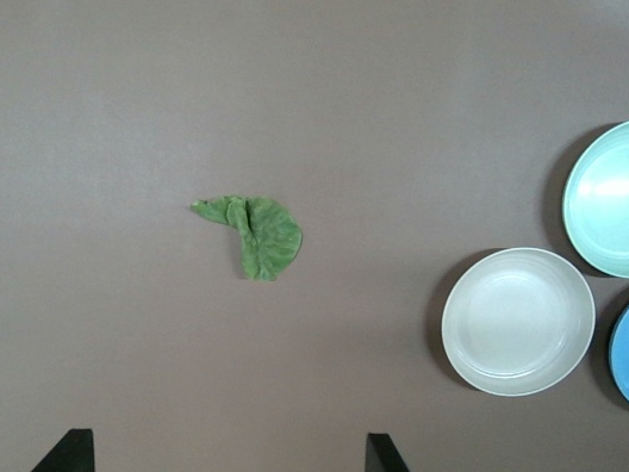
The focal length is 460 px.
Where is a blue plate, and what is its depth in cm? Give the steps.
Location: (602, 187)
Endpoints: (599, 137), (599, 269)
Apparent size = 269 - 137 = 132 px
Physical size ~ 16.5 cm
Distance from the camera = focal length * physical size / apparent size = 460 * 16.5 / 132 = 57.5 cm
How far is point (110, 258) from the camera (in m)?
0.61
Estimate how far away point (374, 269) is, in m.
0.61
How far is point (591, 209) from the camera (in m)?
0.59
